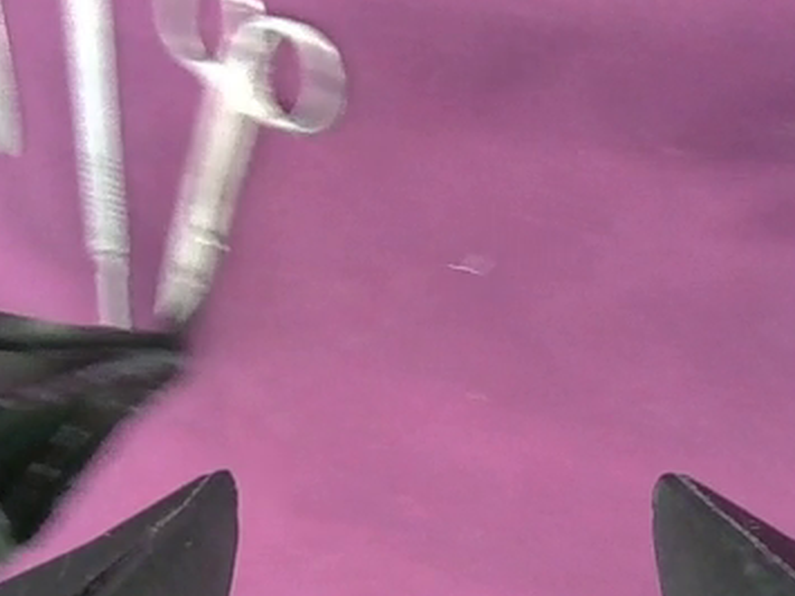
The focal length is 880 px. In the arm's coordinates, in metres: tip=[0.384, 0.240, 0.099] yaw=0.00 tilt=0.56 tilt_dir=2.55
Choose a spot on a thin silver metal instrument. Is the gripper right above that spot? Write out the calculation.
Thin silver metal instrument: at (238, 70)
Spot straight below the gripper: (610, 293)
Gap right in the image ≈ -0.104 m
Gap up in the image ≈ 0.041 m
Image right, in the arm's axes = (cos(yaw), sin(yaw)) = (cos(0.00), sin(0.00)) = (1.000, 0.000)
Image up, in the arm's axes = (-sin(yaw), cos(yaw)) = (0.000, 1.000)
Move = gap right × image right + gap up × image up = -0.104 × (1.000, 0.000) + 0.041 × (0.000, 1.000) = (-0.104, 0.041) m
New position = tip + move = (0.384, 0.240) + (-0.104, 0.041) = (0.280, 0.281) m
Length of the move = √((-0.104)² + 0.041²) = 0.112 m
Lined up (within 0.02 m)? 0.112 ≥ 0.02, so no
